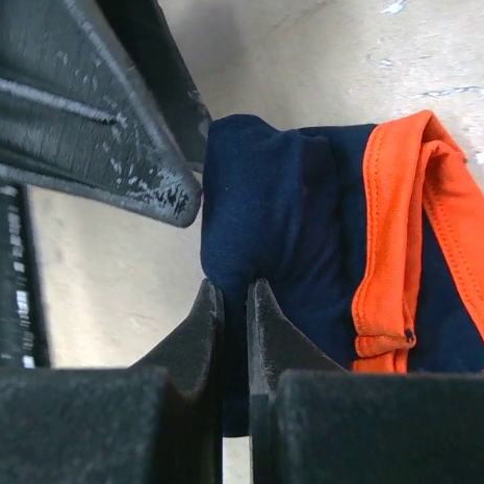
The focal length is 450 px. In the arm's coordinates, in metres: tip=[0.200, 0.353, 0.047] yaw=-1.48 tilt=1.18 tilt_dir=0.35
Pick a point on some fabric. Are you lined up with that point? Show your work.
Fabric: at (312, 210)
Where the gripper would land, going straight down: (287, 296)
Error right in the picture ≈ 0.026 m
Error up in the picture ≈ 0.023 m
Picture right, in the arm's axes = (cos(yaw), sin(yaw)) = (cos(-1.48), sin(-1.48)) = (0.091, -0.996)
Picture up, in the arm's axes = (-sin(yaw), cos(yaw)) = (0.996, 0.091)
Move = error right * picture right + error up * picture up = 0.026 * (0.091, -0.996) + 0.023 * (0.996, 0.091) = (0.025, -0.024) m
Target = tip + move = (0.200, 0.353) + (0.025, -0.024) = (0.225, 0.329) m
Length of the move = sqrt(0.025^2 + (-0.024)^2) = 0.035 m
Lined up (within 0.02 m)? 0.035 >= 0.02, so no
